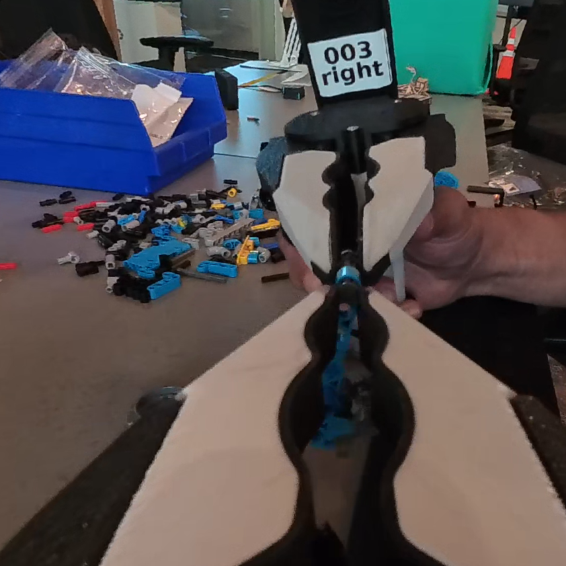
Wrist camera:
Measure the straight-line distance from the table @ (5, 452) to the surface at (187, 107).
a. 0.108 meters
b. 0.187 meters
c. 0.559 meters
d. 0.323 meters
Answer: c. 0.559 meters
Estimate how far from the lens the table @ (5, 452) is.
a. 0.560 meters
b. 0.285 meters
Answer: b. 0.285 meters
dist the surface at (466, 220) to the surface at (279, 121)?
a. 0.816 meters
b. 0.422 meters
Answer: a. 0.816 meters
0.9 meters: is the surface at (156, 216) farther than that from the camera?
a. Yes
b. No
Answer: b. No
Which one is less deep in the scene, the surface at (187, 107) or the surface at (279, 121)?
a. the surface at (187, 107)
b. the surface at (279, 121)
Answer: a. the surface at (187, 107)
